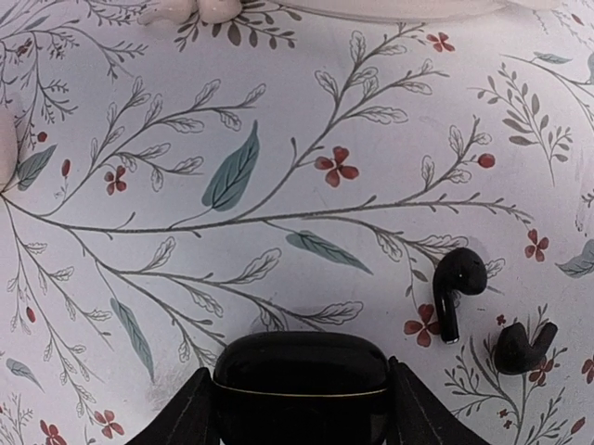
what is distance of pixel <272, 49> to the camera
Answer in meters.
Roughly 0.116 m
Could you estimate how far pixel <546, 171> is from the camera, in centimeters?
Roughly 10.1 cm
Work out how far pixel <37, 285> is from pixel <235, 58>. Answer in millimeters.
Roughly 134 mm
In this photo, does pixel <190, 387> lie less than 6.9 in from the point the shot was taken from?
Yes
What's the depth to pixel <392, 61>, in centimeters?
Roughly 11.2 cm
